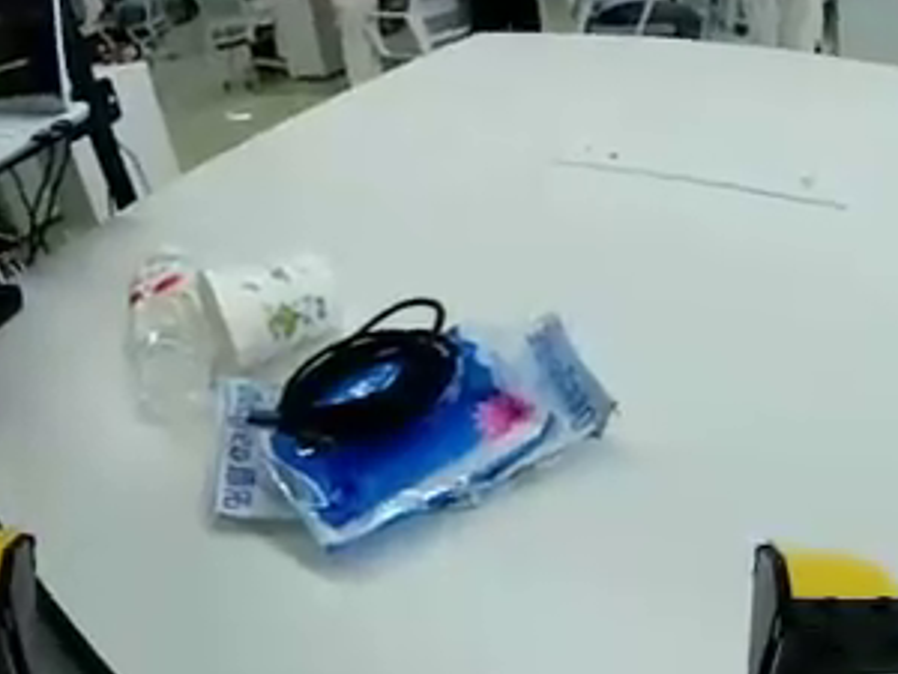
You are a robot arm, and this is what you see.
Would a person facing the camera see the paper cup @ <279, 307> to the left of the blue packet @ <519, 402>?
No.
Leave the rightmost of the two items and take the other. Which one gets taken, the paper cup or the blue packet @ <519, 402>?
The paper cup.
